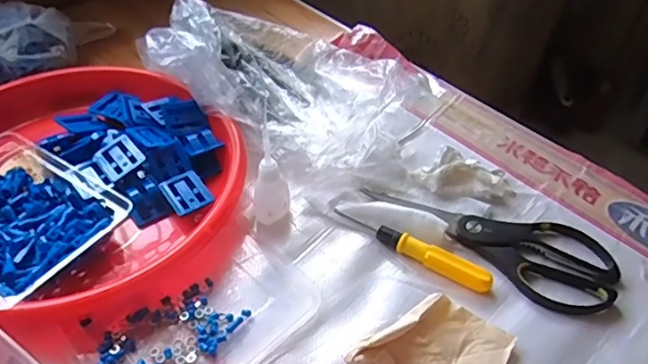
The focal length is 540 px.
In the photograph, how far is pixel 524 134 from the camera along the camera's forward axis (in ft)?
1.929

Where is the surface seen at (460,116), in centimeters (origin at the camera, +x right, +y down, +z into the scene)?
(15.2, -7.3, 60.2)

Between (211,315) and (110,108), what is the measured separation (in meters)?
0.276

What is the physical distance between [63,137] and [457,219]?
385 millimetres

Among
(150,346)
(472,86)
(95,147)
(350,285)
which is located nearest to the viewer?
(150,346)

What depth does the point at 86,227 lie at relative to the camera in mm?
451

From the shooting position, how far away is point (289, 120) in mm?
552

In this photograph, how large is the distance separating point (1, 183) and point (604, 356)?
0.521 m

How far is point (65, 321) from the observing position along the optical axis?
15.68 inches

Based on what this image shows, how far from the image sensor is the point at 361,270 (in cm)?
45.2

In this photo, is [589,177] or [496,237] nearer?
[496,237]

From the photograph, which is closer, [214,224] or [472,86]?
[214,224]

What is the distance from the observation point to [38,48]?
2.003ft

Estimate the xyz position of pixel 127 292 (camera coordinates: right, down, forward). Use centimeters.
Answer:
(-15.4, 8.6, 42.2)

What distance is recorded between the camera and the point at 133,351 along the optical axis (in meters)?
0.393

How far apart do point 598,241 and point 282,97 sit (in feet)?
1.091

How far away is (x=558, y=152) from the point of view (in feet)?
1.869

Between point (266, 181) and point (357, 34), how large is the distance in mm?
311

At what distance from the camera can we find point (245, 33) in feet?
2.101

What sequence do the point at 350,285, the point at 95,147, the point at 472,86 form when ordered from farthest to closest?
the point at 472,86 > the point at 95,147 > the point at 350,285

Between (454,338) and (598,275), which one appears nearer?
(454,338)

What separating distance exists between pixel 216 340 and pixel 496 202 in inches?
11.17

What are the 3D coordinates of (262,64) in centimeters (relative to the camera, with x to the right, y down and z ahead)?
(-6.8, -12.9, 59.7)
